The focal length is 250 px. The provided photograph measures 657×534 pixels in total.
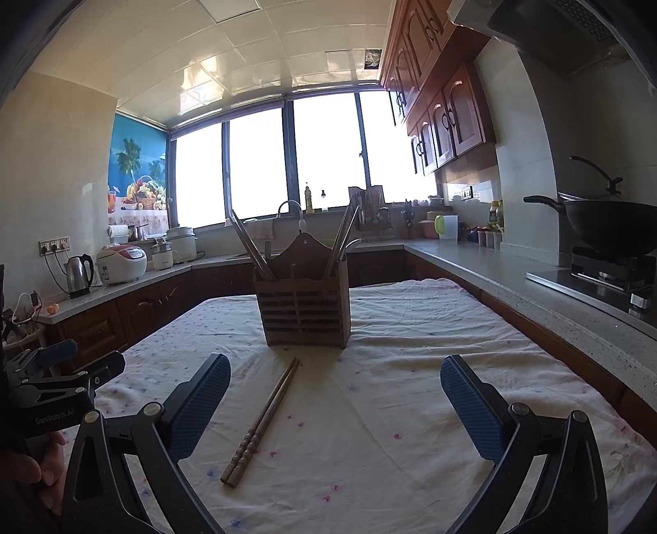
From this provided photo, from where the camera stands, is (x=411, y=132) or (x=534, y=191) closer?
(x=534, y=191)

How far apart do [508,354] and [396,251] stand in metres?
1.208

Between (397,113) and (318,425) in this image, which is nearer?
(318,425)

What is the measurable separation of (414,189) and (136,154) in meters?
2.548

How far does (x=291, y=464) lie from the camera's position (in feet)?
0.577

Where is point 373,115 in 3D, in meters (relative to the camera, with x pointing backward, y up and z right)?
(-1.946, 1.526, 0.362)

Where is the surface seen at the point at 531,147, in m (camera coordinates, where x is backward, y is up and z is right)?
(-0.546, 0.439, 0.649)

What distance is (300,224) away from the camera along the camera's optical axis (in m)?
1.865

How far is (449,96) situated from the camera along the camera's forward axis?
36.83 inches

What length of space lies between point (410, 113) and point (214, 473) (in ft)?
6.269

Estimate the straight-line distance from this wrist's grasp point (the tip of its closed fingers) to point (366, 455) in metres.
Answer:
0.129

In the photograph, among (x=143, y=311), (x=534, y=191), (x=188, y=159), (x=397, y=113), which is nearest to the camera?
(x=534, y=191)

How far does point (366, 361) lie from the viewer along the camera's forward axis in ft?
1.132

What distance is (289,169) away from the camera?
81.92 inches

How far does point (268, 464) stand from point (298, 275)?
0.279m

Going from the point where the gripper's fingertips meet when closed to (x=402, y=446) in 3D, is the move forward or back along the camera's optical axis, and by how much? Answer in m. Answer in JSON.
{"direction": "forward", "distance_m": 0.056}

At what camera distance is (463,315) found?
0.454m

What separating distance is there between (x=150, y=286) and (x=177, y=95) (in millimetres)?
1712

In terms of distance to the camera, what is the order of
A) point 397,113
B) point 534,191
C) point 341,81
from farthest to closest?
point 341,81, point 397,113, point 534,191

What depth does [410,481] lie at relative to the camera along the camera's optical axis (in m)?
0.145

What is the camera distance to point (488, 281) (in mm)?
489

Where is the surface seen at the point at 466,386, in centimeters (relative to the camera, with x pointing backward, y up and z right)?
(-7.9, -3.9, 4.9)

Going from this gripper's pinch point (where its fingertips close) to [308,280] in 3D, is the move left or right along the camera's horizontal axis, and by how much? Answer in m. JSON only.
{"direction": "left", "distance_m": 0.039}

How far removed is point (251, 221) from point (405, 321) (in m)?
1.886

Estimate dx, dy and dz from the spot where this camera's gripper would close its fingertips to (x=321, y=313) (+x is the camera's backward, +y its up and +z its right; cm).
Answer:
(-26.2, -1.2, -2.0)

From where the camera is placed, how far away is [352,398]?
267 mm

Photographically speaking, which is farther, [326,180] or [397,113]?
[326,180]
